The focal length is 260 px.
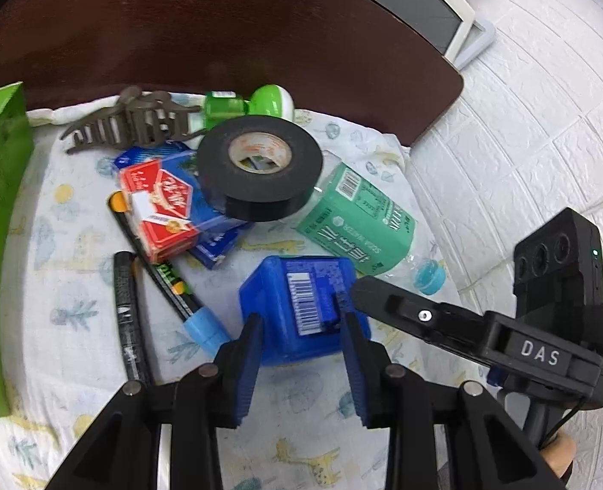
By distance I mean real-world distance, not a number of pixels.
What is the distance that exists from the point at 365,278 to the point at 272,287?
0.042 meters

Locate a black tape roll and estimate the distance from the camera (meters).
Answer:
[258, 181], 0.126 meters

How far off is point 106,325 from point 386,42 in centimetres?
30.6

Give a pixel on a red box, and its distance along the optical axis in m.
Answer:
(160, 206), 0.120 m

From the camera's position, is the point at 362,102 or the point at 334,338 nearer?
the point at 334,338

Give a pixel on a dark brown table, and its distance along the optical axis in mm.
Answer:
[220, 40], 150 mm

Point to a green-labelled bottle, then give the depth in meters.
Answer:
(357, 228), 0.164 meters

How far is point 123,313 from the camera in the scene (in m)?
0.105

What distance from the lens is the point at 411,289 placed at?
0.744 feet

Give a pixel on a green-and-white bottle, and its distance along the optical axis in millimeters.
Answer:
[269,103], 179 millimeters

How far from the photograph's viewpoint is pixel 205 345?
121 millimetres

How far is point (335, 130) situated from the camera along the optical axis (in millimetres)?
266

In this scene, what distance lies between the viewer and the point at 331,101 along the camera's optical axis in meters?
0.242

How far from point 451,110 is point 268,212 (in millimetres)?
352

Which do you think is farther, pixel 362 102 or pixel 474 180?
pixel 474 180

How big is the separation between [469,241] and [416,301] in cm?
29.1

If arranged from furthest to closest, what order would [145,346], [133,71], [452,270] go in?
1. [452,270]
2. [133,71]
3. [145,346]

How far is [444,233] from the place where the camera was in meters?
0.353

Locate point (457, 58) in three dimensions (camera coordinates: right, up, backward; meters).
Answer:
(0.221, 0.272, -0.257)

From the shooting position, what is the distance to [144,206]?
0.116 meters

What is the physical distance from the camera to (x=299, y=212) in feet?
0.567

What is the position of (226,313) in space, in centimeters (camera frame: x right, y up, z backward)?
(-4.4, -4.0, -14.5)
